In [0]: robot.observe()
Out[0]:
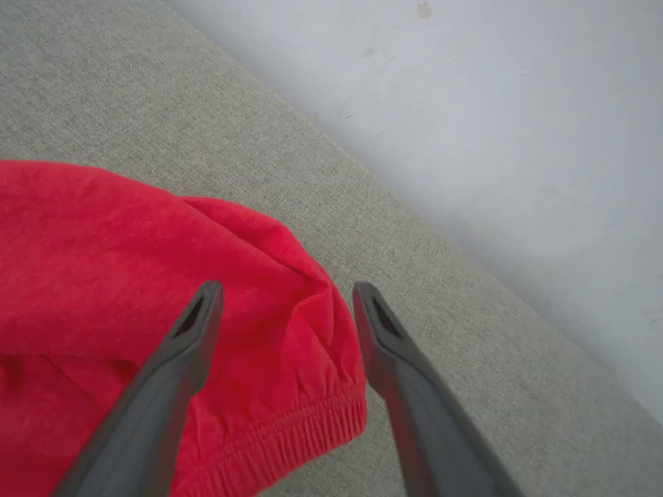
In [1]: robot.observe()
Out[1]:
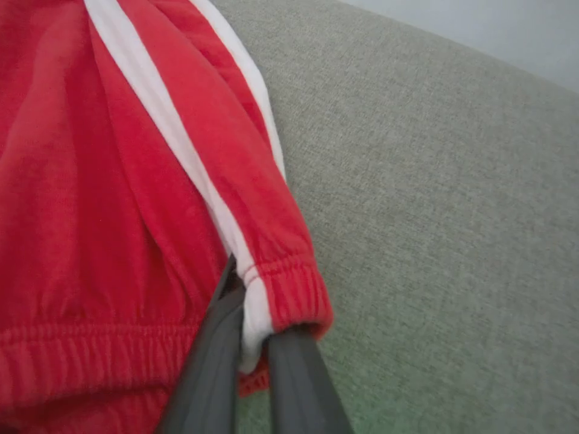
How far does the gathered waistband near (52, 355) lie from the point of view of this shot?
8.0 centimetres or so.
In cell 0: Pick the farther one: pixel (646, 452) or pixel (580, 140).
My answer is pixel (646, 452).
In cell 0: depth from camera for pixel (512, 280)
Roughly 35.9 centimetres from the viewpoint.
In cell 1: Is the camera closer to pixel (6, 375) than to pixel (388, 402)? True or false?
true
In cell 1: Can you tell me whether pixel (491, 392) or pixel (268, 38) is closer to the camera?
Going with pixel (491, 392).
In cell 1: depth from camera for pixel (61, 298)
About 8.9 centimetres.
